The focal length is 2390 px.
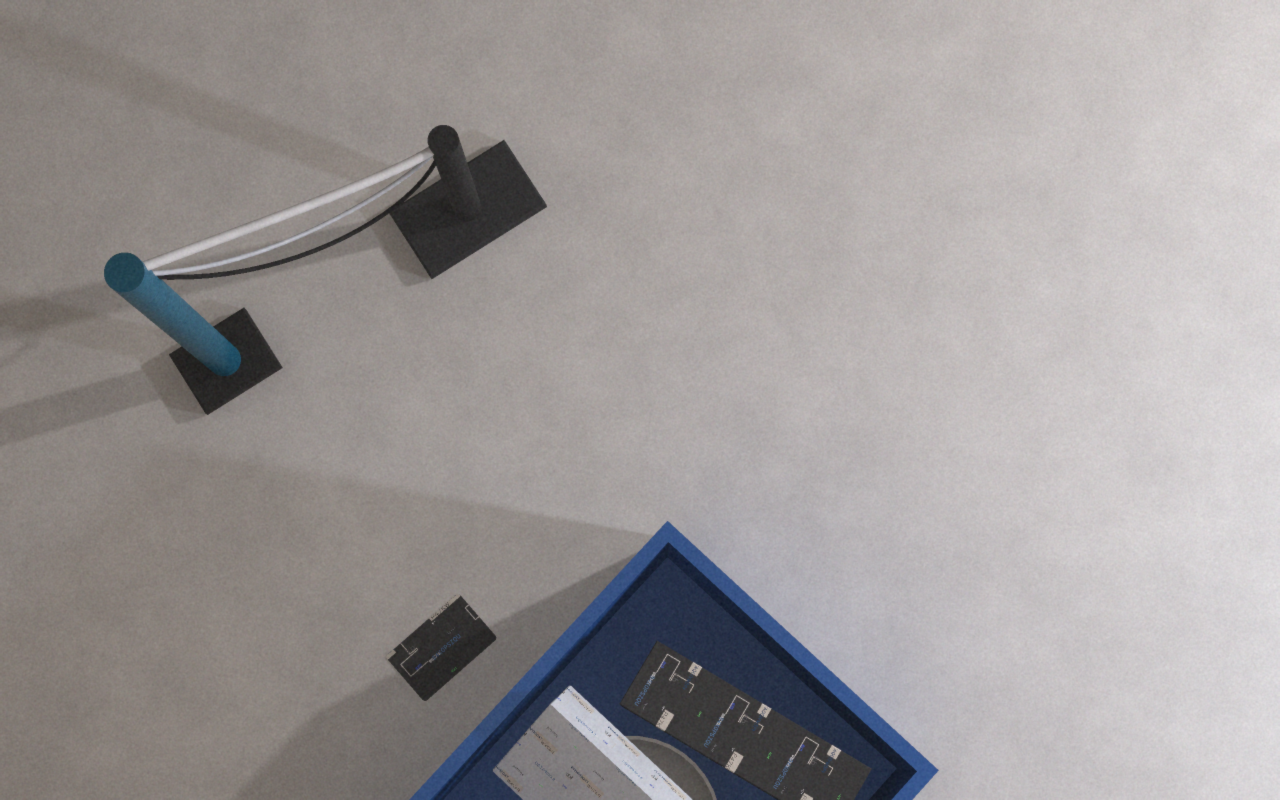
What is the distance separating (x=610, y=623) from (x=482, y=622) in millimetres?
114

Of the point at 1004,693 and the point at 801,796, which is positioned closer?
the point at 801,796

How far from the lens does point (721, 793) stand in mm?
2102

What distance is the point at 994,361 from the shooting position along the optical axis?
84.92 inches

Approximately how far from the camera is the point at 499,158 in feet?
7.12

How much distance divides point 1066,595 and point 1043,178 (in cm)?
38.1

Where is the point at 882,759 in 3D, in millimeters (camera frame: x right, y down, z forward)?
(214, 317, 2105)

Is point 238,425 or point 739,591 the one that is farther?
point 238,425

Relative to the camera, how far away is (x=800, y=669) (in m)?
2.01

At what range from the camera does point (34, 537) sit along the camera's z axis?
214.1cm

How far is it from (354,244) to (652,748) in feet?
1.74

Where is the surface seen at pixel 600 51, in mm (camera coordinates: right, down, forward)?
(-36, -321, 2200)

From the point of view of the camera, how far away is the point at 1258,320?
216.0cm

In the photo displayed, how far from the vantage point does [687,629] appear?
2122mm

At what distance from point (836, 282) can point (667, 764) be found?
46.0 cm

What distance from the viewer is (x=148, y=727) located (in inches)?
83.32
